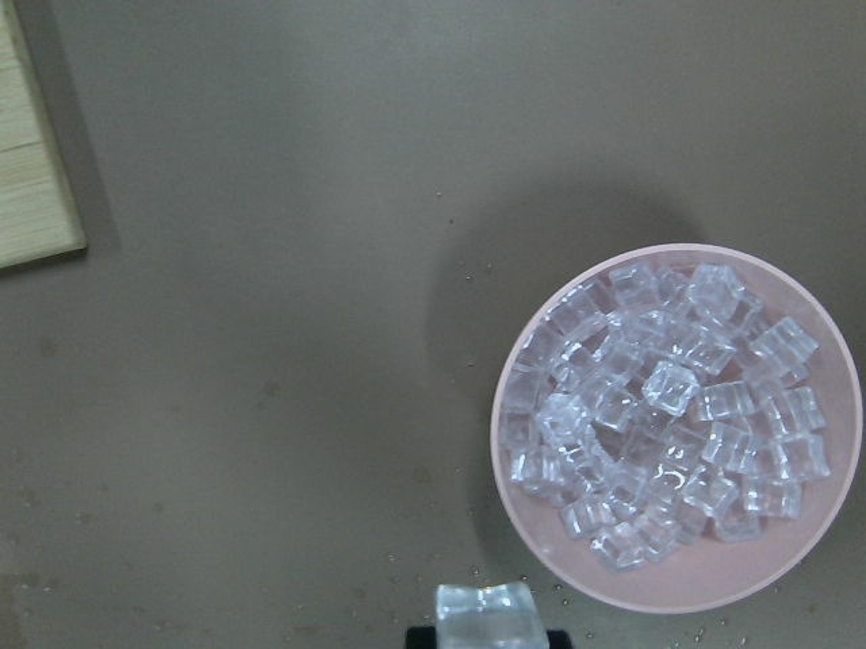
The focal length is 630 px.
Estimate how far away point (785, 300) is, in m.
0.34
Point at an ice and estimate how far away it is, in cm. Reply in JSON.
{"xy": [671, 386], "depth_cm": 37.3}
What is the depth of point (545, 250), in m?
0.41
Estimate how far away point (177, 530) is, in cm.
41.7
